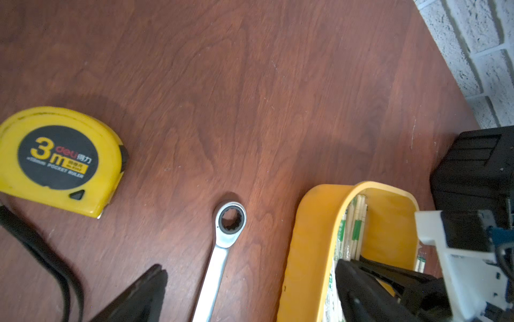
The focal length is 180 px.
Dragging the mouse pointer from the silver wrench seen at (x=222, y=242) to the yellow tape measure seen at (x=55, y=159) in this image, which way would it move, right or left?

Left

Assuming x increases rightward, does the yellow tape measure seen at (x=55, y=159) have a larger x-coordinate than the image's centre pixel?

No

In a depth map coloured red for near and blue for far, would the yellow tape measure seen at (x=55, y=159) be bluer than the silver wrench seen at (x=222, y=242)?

No

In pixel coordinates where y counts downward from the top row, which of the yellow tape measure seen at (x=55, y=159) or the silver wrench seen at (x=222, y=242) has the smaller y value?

The yellow tape measure

